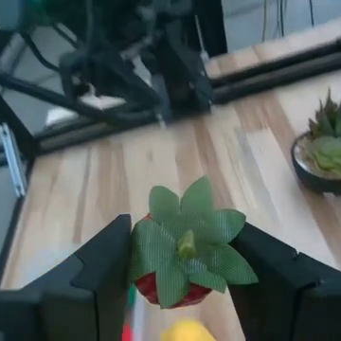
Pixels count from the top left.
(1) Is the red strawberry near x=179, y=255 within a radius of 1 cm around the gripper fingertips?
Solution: No
